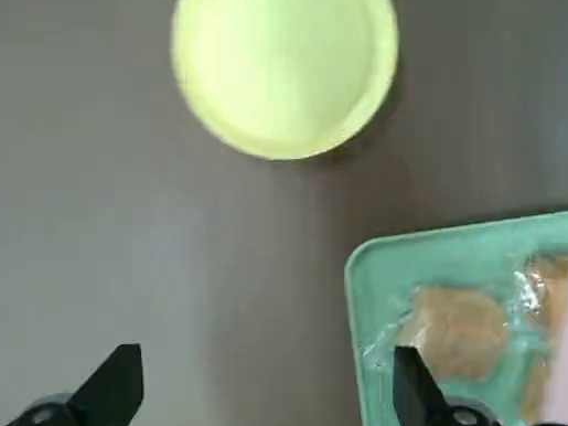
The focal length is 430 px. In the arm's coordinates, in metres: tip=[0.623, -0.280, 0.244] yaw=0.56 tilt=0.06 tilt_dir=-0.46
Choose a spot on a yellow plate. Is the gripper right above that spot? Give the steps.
Yellow plate: at (285, 35)
Spot straight below the gripper: (280, 221)
Gap right in the image ≈ 0.007 m
Gap up in the image ≈ 0.163 m
Image right, in the arm's axes = (cos(yaw), sin(yaw)) = (cos(0.56), sin(0.56)) = (0.847, 0.531)
Image up, in the arm's axes = (-sin(yaw), cos(yaw)) = (-0.531, 0.847)
Move = gap right * image right + gap up * image up = 0.007 * (0.847, 0.531) + 0.163 * (-0.531, 0.847) = (-0.081, 0.142) m
New position = tip + move = (0.623, -0.280) + (-0.081, 0.142) = (0.542, -0.138) m
Distance to move = sqrt((-0.081)^2 + 0.142^2) = 0.163 m
Lined up (within 0.02 m)? 0.163 >= 0.02, so no
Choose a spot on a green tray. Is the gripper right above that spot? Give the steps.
Green tray: at (479, 256)
Spot straight below the gripper: (280, 221)
Gap right in the image ≈ 0.190 m
Gap up in the image ≈ -0.036 m
Image right, in the arm's axes = (cos(yaw), sin(yaw)) = (cos(0.56), sin(0.56)) = (0.847, 0.531)
Image up, in the arm's axes = (-sin(yaw), cos(yaw)) = (-0.531, 0.847)
Move = gap right * image right + gap up * image up = 0.190 * (0.847, 0.531) + (-0.036) * (-0.531, 0.847) = (0.180, 0.070) m
New position = tip + move = (0.623, -0.280) + (0.180, 0.070) = (0.803, -0.210) m
Distance to move = sqrt(0.180^2 + 0.070^2) = 0.193 m
Lined up (within 0.02 m)? 0.193 >= 0.02, so no
